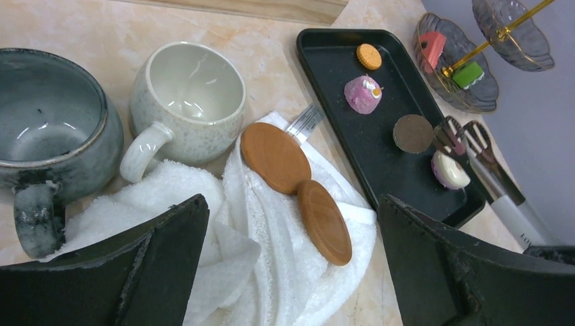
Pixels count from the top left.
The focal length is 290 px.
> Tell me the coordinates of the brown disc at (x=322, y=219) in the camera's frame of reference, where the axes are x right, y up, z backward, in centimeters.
(2.9, -5.4, -28.2)
